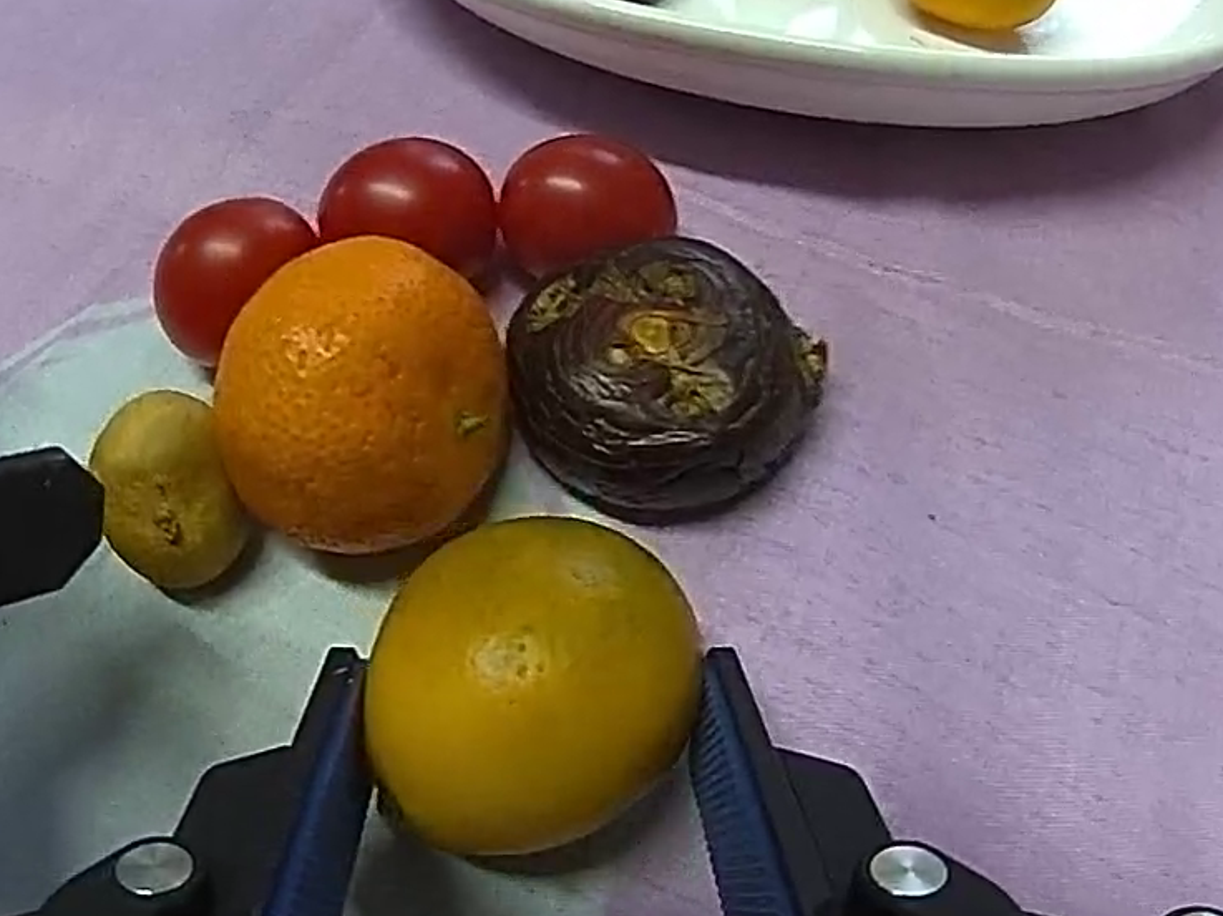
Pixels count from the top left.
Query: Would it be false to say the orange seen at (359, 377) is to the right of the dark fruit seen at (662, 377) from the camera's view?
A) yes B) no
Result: A
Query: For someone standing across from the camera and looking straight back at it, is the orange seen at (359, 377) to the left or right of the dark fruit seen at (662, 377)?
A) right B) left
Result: A
